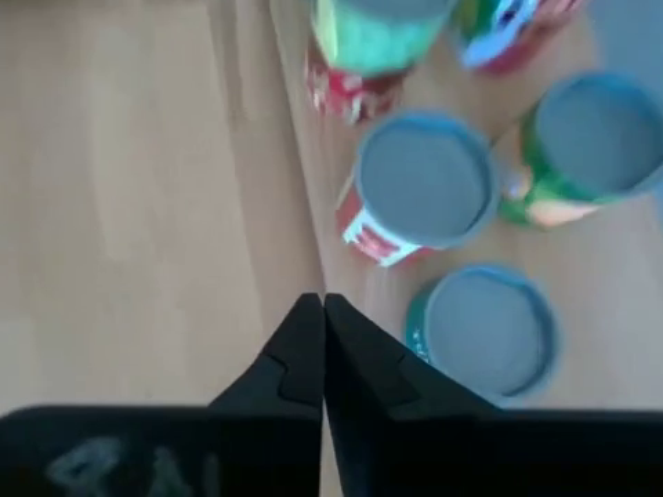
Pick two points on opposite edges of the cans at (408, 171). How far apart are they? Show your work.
Physical size ≈ 6.4 cm
Opposite edges: (392, 117), (433, 251)
Size in pixels = √((433 - 392)² + (251 - 117)²) = 140 px
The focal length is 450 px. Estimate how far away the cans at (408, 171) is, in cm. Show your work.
Depth = focal length · physical size / size in pixels = 450 · 6.4 / 140 = 20.6 cm
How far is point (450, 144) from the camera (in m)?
0.207
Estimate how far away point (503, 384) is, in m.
0.206
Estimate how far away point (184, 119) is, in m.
0.314
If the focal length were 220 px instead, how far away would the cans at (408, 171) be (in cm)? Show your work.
Depth = focal length · physical size / size in pixels = 220 · 6.4 / 140 = 10.1 cm
